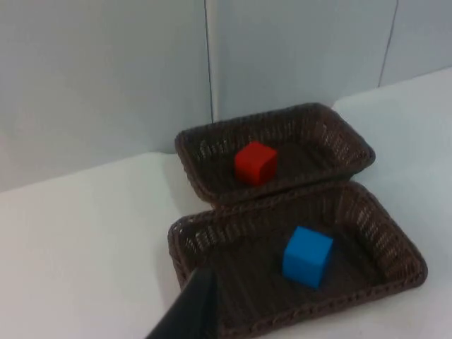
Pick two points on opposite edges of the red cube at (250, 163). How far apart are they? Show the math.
Actual size ≈ 6.7 cm
Edge pixels: (234, 163), (276, 163)
Size in pixels = 276 - 234 = 42 px
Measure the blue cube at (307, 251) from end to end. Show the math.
Actual size ≈ 6.7 cm
Edge pixels: (297, 280), (314, 232)
Size in pixels = √((314 - 297)² + (280 - 232)²) = 51 px
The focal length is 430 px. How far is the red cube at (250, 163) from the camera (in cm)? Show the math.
Distance from the camera = focal length × actual size / size in pixels = 430 × 6.7 / 42 = 68.6 cm
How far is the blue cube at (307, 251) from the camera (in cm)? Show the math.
Distance from the camera = focal length × actual size / size in pixels = 430 × 6.7 / 51 = 56.5 cm
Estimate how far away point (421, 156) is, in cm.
78.4
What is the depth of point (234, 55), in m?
0.761
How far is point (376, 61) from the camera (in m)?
0.916
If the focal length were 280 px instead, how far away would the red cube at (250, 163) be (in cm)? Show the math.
Distance from the camera = focal length × actual size / size in pixels = 280 × 6.7 / 42 = 44.7 cm
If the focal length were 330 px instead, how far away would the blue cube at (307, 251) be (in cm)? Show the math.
Distance from the camera = focal length × actual size / size in pixels = 330 × 6.7 / 51 = 43.4 cm
